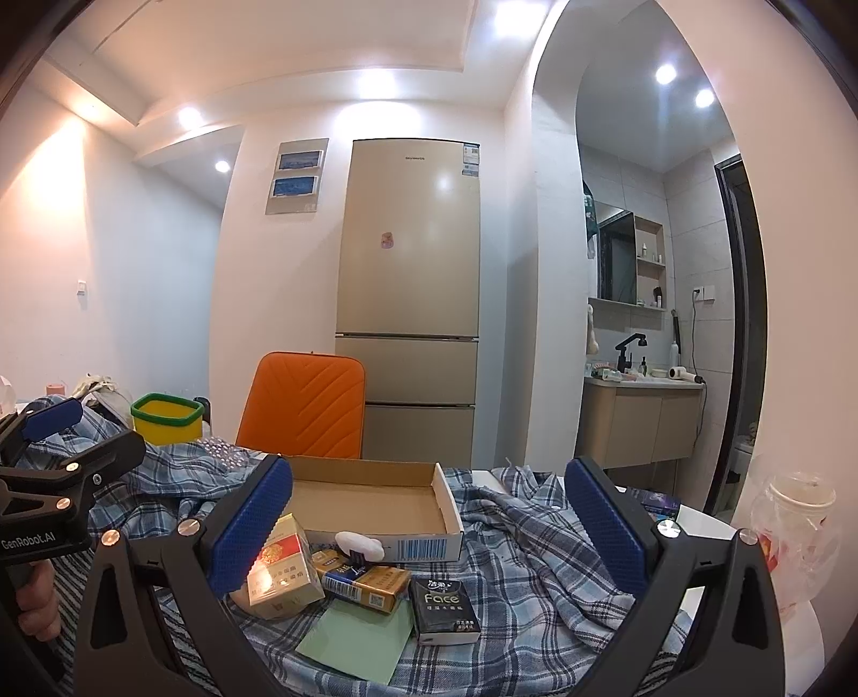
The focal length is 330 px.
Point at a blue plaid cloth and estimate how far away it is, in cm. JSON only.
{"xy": [549, 606], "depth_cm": 21.2}
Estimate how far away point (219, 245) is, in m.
1.593
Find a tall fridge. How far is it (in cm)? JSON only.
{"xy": [409, 252], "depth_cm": 115.0}
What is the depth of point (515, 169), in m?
1.484
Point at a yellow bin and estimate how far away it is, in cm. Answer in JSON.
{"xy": [165, 420], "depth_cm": 40.3}
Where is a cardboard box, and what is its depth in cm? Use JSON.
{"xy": [400, 504], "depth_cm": 41.5}
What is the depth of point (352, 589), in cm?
20.9
